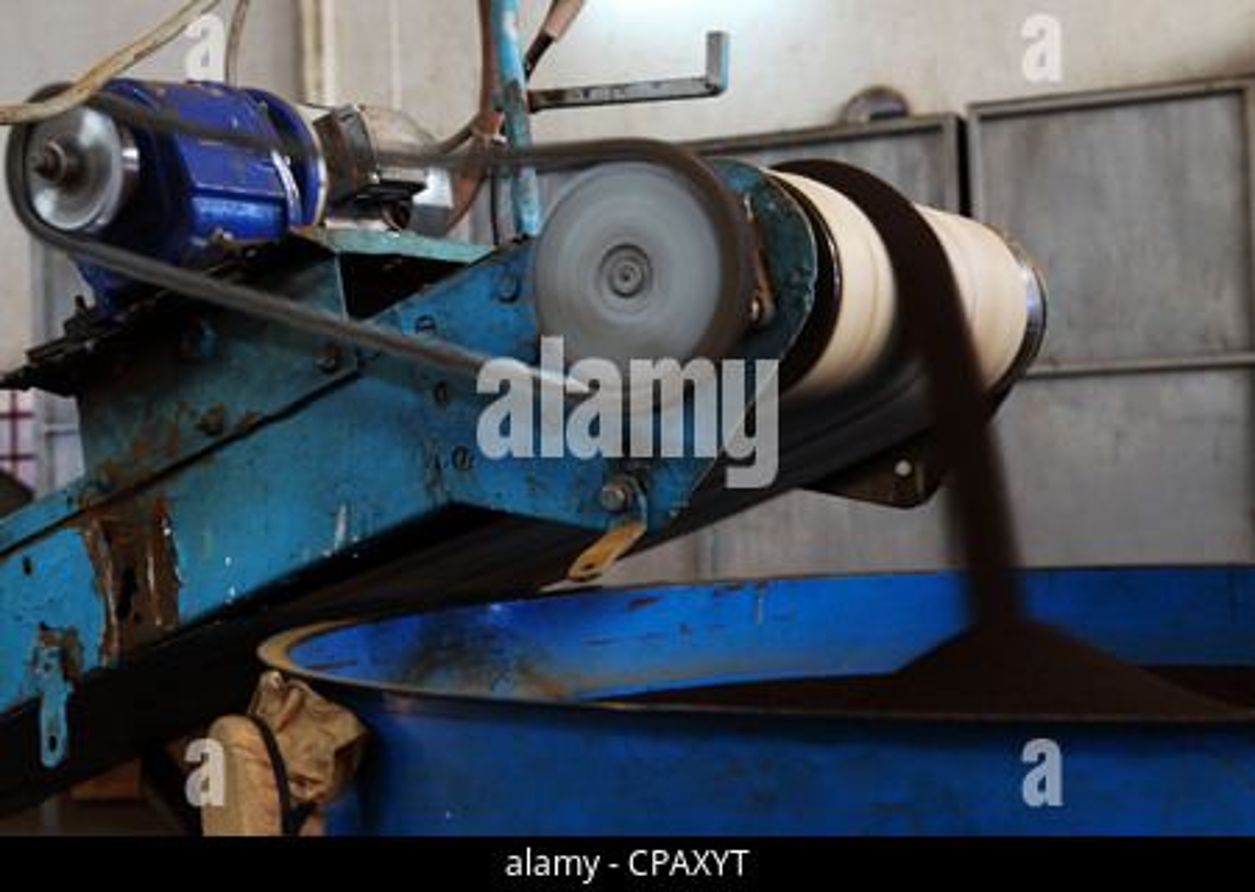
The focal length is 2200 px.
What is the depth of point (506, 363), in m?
2.227
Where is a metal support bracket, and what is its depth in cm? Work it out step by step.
Location: (642, 87)
Edges: (528, 107), (726, 68)
Size in the image = √((726 − 528)² + (107 − 68)²) = 202 px
Real size ≈ 23.7 cm
Depth = focal length × real size ÷ size in the image = 2200 × 23.7 ÷ 202 = 258.1 cm
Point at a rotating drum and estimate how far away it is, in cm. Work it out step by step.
Location: (879, 305)
Edges: (821, 282), (1044, 313)
Size in the image = √((1044 − 821)² + (313 − 282)²) = 225 px
Real size ≈ 24.4 cm
Depth = focal length × real size ÷ size in the image = 2200 × 24.4 ÷ 225 = 238.6 cm
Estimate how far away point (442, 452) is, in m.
2.360
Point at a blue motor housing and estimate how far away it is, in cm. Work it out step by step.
Location: (207, 179)
Edges: (82, 271), (302, 115)
Size in the image = √((302 − 82)² + (271 − 115)²) = 270 px
Real size ≈ 32.4 cm
Depth = focal length × real size ÷ size in the image = 2200 × 32.4 ÷ 270 = 264.0 cm
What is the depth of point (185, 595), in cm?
254.6
